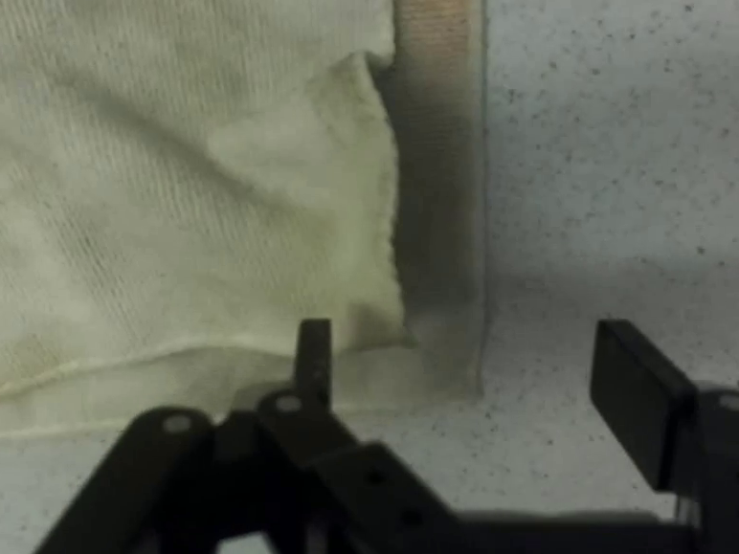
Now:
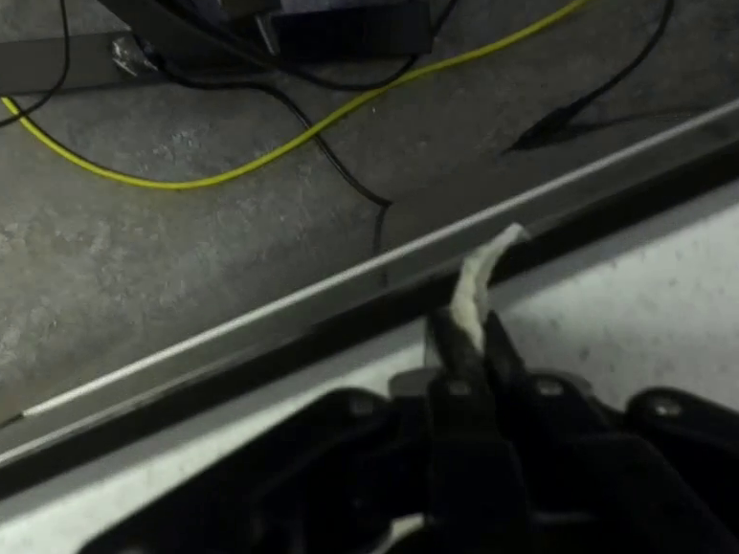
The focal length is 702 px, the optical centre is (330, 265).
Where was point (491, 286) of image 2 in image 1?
moved
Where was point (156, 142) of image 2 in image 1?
out of view
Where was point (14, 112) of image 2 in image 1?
out of view
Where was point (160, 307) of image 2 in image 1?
out of view
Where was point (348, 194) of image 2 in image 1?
out of view
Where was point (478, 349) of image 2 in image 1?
on the gripper
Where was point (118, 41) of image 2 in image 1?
out of view
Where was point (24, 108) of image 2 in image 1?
out of view
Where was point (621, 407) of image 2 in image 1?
on the gripper
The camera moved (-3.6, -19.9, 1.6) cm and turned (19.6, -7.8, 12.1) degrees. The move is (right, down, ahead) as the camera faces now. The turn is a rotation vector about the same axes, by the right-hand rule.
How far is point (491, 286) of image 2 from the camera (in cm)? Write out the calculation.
In image 1: it moved, so can't triangulate
Depth by eye ≈ 18.8 cm
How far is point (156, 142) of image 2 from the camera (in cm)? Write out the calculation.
In image 1: out of view, so can't triangulate
Depth by eye ≈ 108.4 cm
